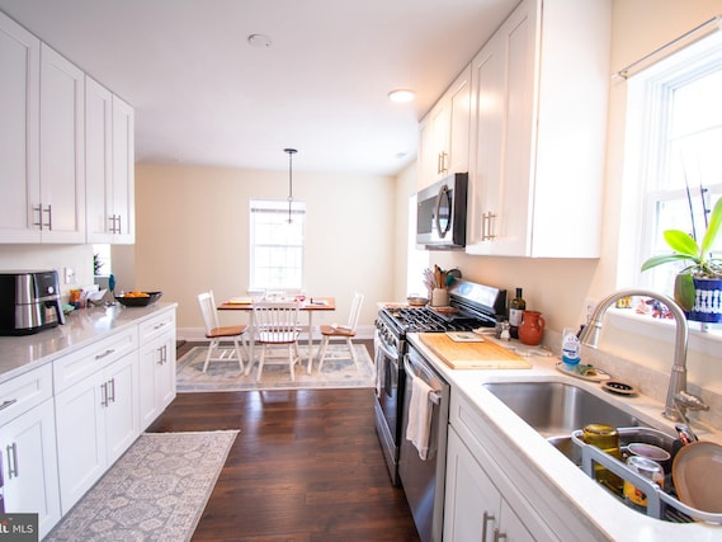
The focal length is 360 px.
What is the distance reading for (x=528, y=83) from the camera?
1467 mm

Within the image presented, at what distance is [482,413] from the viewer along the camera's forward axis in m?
1.11

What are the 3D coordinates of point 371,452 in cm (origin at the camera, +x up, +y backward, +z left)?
(-124, -243, -7)

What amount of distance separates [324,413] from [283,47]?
104 inches

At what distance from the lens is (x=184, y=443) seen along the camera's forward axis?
248cm

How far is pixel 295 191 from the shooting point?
5.18 meters

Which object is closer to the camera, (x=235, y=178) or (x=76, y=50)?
(x=76, y=50)

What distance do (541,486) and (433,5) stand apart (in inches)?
74.0

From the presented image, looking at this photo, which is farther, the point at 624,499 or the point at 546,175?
the point at 546,175

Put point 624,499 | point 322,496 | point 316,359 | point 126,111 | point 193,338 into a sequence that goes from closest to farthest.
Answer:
1. point 624,499
2. point 322,496
3. point 126,111
4. point 316,359
5. point 193,338

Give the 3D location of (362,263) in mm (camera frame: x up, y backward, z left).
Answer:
(115, -5391, -17)

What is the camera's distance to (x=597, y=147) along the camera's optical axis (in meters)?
1.48

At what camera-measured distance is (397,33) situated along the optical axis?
1833 millimetres

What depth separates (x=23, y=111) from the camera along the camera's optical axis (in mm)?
1863

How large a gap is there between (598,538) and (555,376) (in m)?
0.82

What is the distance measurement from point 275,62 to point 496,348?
2.03 meters

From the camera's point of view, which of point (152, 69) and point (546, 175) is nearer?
point (546, 175)

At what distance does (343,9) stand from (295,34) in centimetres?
33

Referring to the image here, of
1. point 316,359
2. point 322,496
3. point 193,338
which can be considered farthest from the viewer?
point 193,338

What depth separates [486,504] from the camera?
3.63ft

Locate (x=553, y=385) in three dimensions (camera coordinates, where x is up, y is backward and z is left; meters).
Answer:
(-0.45, -1.41, -0.76)

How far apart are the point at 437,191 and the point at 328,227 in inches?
122

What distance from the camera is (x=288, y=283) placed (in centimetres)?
532
